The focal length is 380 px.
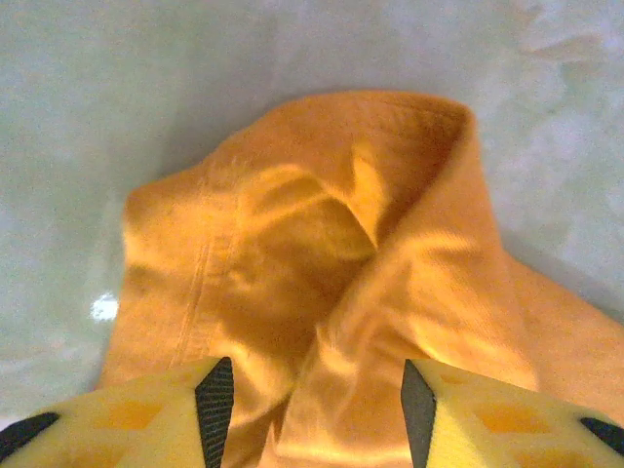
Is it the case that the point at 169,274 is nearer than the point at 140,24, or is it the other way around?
the point at 140,24

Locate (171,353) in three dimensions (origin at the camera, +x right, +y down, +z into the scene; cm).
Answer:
(-4.2, 3.6, 11.4)

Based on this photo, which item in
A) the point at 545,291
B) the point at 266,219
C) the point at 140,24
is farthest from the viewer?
the point at 545,291

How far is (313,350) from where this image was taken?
11.1 cm

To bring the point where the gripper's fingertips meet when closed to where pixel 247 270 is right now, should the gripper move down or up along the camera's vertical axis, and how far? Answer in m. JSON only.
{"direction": "up", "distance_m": 0.019}

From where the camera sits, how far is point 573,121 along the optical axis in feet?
0.381

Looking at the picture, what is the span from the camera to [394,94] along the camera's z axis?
9.8cm

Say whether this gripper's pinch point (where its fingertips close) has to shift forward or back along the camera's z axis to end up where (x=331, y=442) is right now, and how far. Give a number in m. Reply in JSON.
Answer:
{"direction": "forward", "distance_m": 0.019}

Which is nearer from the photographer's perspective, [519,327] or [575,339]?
[519,327]

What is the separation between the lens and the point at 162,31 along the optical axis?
8.2cm

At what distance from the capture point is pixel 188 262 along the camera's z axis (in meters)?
0.103

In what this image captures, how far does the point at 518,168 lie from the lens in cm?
11.8

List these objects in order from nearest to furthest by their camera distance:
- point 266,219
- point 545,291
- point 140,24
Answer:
point 140,24 → point 266,219 → point 545,291

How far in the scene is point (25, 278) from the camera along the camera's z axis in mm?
97

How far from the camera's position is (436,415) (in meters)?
0.071

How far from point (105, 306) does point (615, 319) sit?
0.647ft

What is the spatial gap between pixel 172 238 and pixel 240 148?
29mm

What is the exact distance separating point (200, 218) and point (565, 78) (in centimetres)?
11.0

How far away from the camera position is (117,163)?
9.1 cm

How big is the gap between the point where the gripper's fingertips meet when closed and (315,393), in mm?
24

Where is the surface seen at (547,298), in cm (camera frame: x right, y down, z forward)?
(8.5, 2.4, 13.7)

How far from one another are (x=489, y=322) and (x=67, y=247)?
0.114 m

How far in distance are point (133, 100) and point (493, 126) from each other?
0.096 m

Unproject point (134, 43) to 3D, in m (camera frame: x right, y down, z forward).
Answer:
(-0.038, -0.041, 0.081)

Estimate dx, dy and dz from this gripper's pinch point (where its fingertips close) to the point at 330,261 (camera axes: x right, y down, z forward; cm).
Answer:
(0.4, -2.2, 1.8)

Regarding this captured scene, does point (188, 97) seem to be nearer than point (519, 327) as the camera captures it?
Yes

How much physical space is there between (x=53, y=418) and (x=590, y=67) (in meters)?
0.154
